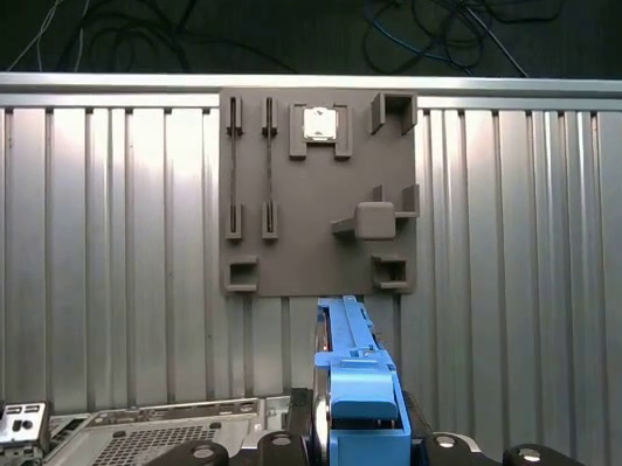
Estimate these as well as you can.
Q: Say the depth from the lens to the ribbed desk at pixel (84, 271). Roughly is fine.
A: 0.47 meters
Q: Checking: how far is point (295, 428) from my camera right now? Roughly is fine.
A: 0.12 meters
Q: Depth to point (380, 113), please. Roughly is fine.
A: 0.46 meters
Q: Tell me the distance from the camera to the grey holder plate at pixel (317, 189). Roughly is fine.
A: 0.48 meters
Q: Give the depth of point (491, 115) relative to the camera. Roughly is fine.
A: 0.51 meters
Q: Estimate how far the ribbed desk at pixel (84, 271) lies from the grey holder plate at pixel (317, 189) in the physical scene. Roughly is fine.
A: 0.25 meters
